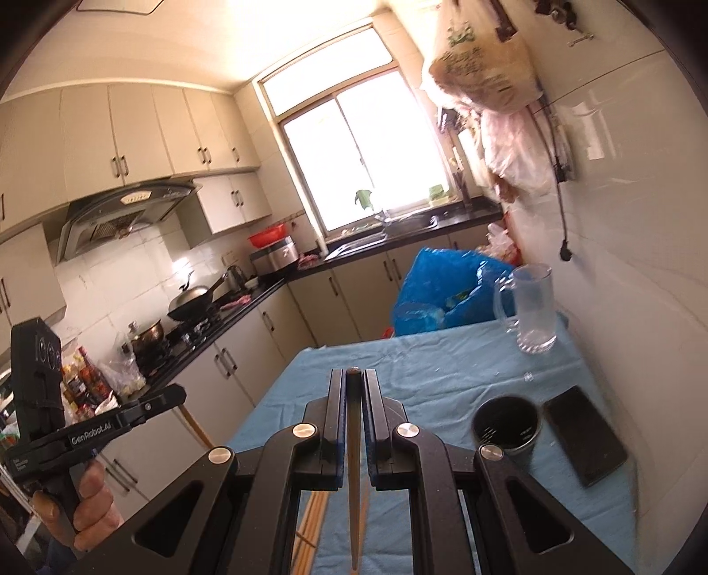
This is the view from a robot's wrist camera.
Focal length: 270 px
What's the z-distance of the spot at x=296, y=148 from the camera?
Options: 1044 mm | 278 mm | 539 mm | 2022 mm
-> 2022 mm
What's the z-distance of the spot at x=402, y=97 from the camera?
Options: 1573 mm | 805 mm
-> 1573 mm
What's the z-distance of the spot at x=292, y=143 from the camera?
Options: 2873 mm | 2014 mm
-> 2014 mm
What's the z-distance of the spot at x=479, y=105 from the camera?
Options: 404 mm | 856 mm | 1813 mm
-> 404 mm
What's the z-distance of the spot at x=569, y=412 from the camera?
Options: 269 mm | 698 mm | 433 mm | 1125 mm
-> 269 mm
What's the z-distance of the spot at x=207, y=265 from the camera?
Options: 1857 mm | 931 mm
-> 1857 mm
